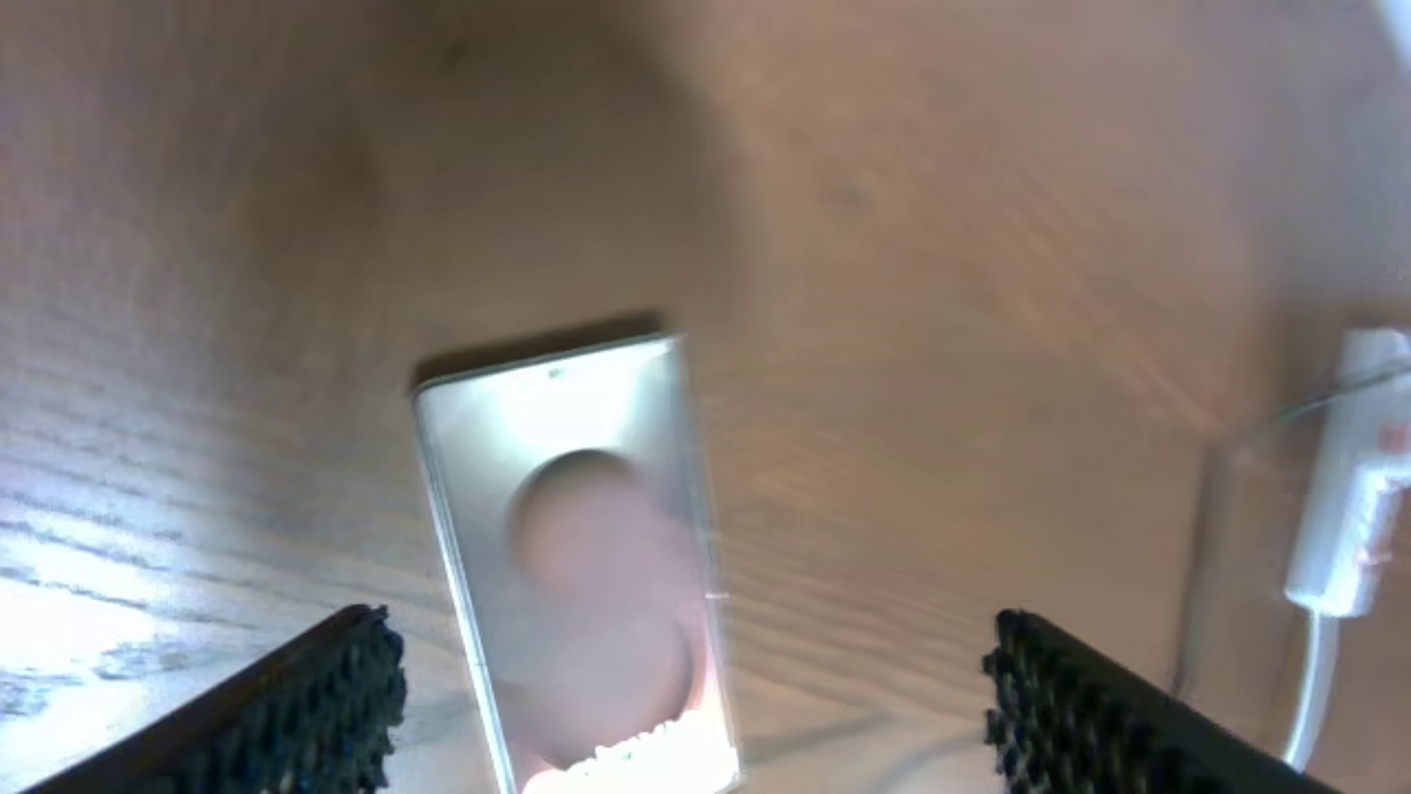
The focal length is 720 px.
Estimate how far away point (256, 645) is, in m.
0.178
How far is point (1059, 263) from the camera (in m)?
0.332
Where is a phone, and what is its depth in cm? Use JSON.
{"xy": [569, 506], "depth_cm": 21.1}
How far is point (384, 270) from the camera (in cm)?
18.5
